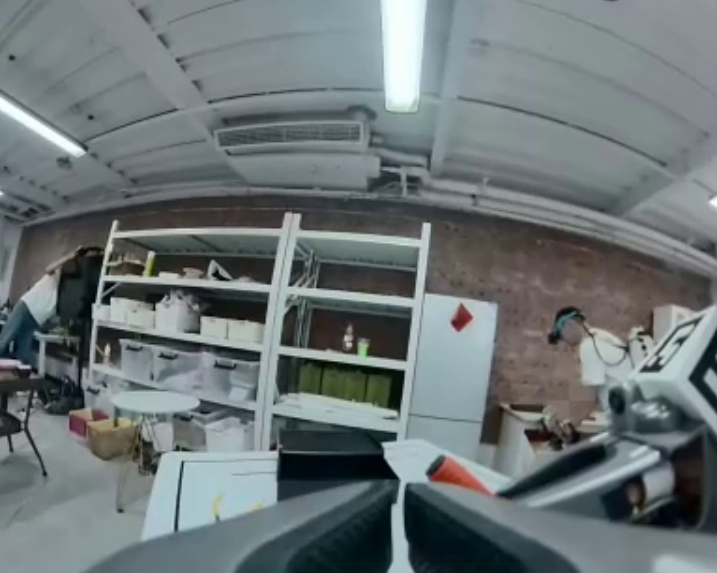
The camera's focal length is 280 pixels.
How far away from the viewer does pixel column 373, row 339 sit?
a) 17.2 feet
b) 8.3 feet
b
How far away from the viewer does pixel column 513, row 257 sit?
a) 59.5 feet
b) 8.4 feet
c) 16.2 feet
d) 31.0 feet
b
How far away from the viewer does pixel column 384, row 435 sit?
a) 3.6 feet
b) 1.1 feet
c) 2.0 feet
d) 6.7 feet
d
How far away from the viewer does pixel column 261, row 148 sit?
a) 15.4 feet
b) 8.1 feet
b
